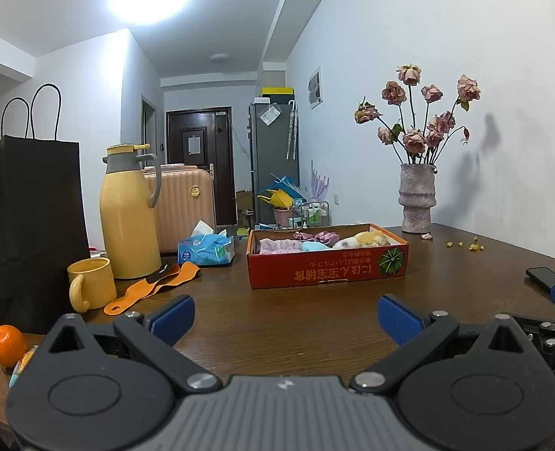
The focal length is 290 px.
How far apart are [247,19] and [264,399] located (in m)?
3.51

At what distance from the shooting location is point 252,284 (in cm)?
54.5

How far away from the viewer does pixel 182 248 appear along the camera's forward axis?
68.3cm

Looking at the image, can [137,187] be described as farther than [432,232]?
No

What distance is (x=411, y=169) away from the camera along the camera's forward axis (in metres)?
0.88

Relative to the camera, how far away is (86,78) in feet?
7.72

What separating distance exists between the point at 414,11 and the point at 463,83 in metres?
0.64

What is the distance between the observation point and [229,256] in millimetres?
696

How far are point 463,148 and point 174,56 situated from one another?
398.0cm

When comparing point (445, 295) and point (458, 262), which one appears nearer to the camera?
point (445, 295)

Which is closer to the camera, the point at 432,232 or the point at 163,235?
the point at 163,235

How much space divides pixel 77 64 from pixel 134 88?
846 millimetres

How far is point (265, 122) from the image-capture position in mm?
3267

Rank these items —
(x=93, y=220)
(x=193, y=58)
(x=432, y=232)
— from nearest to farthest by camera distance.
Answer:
(x=432, y=232) → (x=93, y=220) → (x=193, y=58)

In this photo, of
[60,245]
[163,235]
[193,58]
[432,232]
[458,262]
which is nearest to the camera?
[60,245]

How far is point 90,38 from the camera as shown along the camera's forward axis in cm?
226.0

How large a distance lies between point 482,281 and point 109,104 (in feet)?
10.78

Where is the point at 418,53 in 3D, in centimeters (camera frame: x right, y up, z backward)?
(63.3, 78.3, -102.0)

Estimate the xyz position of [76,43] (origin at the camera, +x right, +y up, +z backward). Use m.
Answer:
(-2.381, 2.117, -2.227)

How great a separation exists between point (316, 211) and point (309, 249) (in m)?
1.76

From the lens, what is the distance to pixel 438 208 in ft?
3.53

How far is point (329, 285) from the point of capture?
54.8 cm

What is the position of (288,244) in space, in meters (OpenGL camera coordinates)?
(0.025, -0.043, -0.656)
